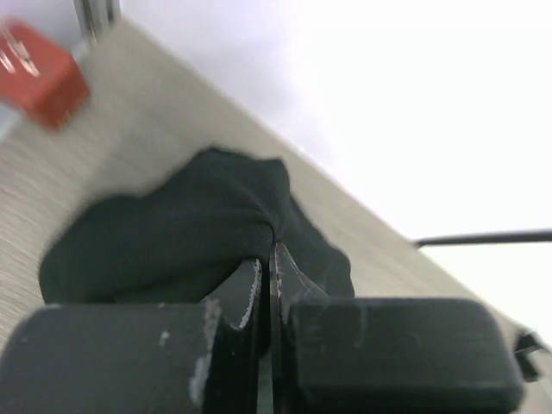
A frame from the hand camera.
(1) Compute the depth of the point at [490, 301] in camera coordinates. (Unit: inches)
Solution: 18.9 in
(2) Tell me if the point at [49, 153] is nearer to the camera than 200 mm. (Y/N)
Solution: N
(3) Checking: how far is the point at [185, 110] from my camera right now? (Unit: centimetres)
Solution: 36.9 cm
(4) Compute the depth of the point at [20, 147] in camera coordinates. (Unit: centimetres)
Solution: 31.0 cm
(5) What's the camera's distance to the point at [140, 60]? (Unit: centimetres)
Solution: 35.8 cm
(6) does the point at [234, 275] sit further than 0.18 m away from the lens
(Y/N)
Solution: N
